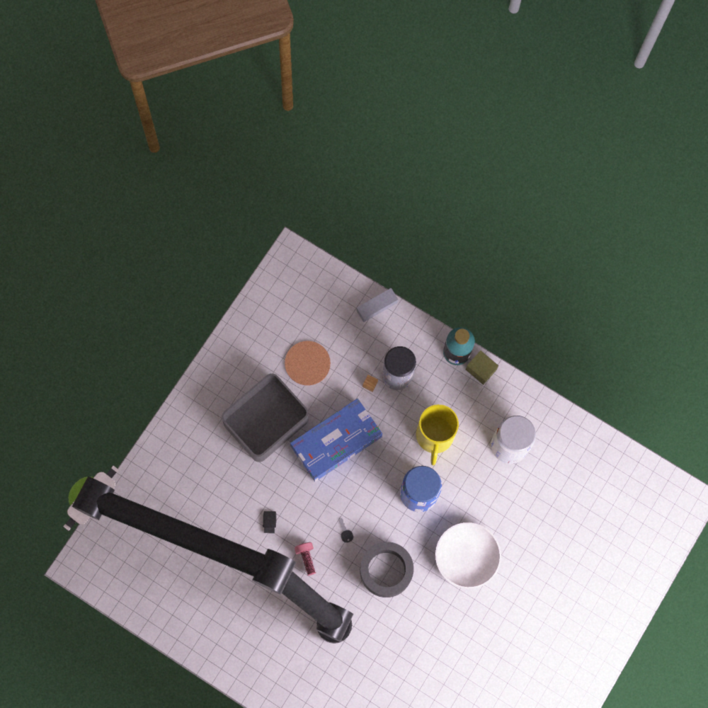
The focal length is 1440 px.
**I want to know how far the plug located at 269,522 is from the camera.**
Close to 2.99 m.

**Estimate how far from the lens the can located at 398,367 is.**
I'd say 2.96 m.

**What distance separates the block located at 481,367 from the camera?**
It's about 3.05 m away.

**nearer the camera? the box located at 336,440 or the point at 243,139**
the box located at 336,440

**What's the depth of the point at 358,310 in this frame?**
It's 3.10 m away.

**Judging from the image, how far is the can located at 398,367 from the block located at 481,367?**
I get 0.20 m.

